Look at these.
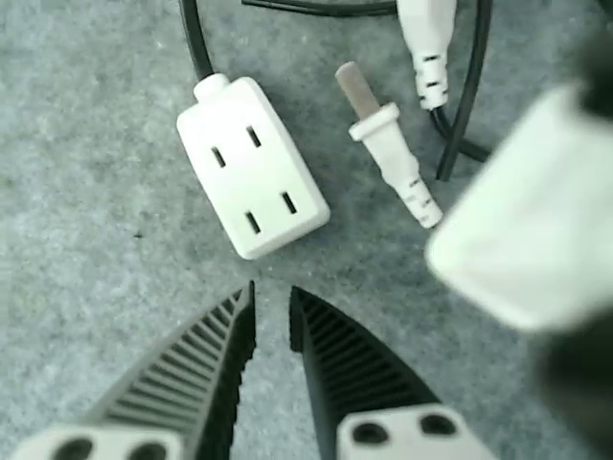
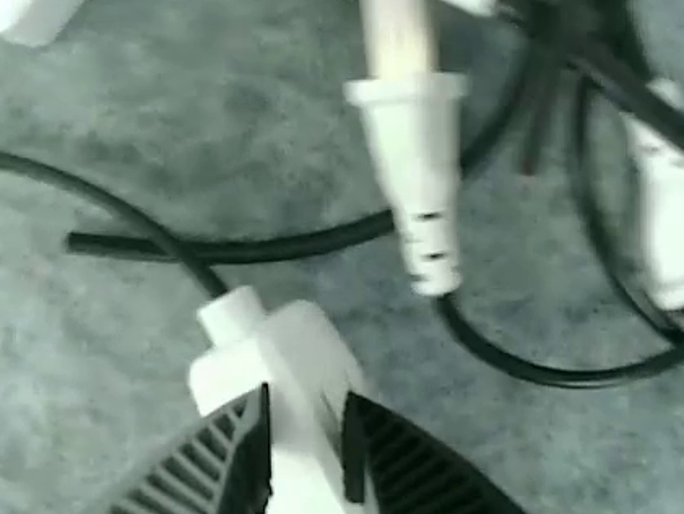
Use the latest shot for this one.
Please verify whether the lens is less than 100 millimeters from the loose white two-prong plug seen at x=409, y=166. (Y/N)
N
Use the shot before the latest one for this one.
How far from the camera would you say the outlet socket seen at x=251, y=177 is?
119 millimeters
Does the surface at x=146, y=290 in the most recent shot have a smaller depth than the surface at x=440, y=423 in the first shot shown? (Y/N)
N
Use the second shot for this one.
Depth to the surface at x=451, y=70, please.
138 millimeters
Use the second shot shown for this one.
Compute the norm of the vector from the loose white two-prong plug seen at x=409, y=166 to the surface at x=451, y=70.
20 millimeters
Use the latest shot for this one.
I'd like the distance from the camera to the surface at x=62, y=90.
139 millimeters
